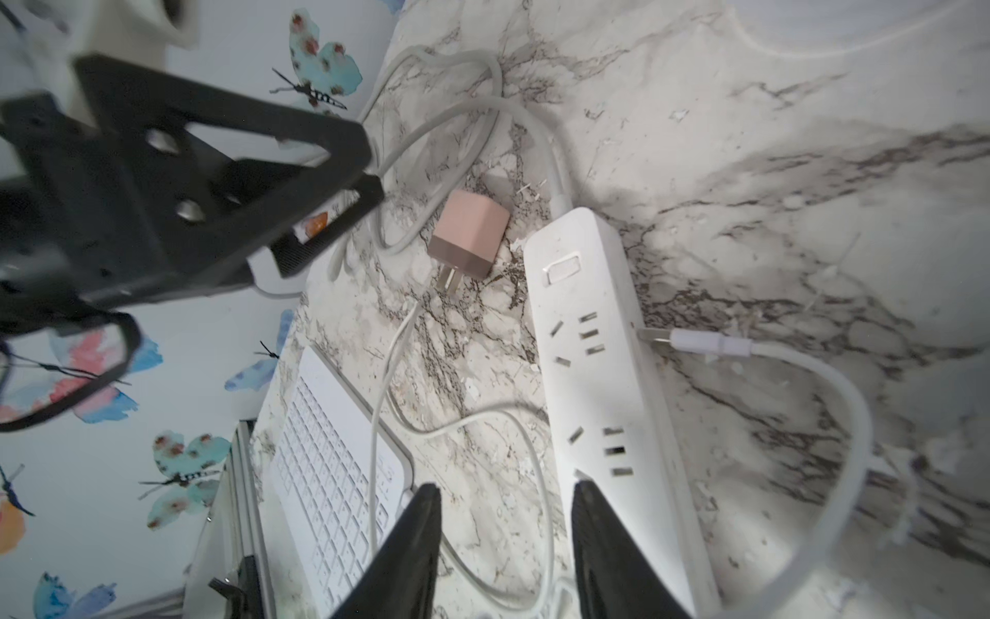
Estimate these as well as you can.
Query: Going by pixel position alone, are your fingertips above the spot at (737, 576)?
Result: Yes.
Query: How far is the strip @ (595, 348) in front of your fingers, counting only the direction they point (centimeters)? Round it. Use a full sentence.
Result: Only counting the approach direction, the strip @ (595, 348) is forward of the fingertip plane by 5 centimeters.
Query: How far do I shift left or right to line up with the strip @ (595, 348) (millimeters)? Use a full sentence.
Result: The TCP must translate sideways to align with the strip @ (595, 348), by 38 millimeters right.
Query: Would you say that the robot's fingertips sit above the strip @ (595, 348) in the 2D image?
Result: No.
